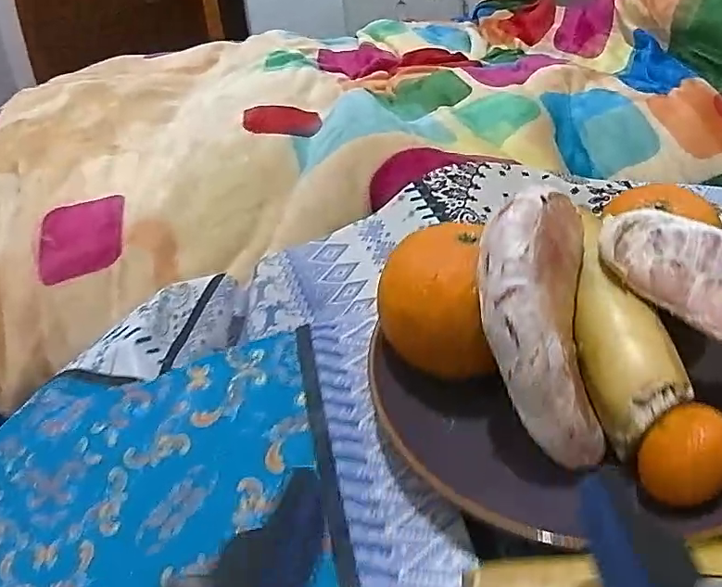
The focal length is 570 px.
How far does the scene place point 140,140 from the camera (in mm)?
576

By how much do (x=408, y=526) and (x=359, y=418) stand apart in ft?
0.182

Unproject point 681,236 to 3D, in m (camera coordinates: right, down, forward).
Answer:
(0.120, -0.024, 0.190)

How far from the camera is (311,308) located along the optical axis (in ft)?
1.296

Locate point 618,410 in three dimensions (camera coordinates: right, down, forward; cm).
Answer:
(8.4, 3.8, 17.0)

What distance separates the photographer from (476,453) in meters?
0.193

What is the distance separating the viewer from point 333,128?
0.485 meters

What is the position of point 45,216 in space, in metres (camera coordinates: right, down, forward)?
(-0.307, -0.077, 0.487)

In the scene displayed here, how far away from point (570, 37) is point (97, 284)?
2.487ft

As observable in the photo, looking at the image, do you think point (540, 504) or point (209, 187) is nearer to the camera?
point (540, 504)

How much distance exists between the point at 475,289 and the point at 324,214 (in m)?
0.246

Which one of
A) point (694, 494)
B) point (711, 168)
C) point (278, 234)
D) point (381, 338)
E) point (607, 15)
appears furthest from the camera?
point (607, 15)

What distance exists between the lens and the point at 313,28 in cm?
183.9

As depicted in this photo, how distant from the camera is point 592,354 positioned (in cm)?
18.5

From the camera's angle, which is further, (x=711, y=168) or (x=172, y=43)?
(x=172, y=43)

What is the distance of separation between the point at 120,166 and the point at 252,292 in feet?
0.810

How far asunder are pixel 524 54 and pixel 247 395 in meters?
0.860

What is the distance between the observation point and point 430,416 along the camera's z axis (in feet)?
0.685

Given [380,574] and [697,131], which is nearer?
[380,574]

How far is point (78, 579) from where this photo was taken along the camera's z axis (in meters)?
0.186

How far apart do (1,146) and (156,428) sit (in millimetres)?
520

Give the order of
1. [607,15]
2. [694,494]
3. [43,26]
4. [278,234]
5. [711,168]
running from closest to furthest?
[694,494]
[278,234]
[711,168]
[607,15]
[43,26]

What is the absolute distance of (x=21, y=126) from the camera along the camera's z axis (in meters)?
0.572
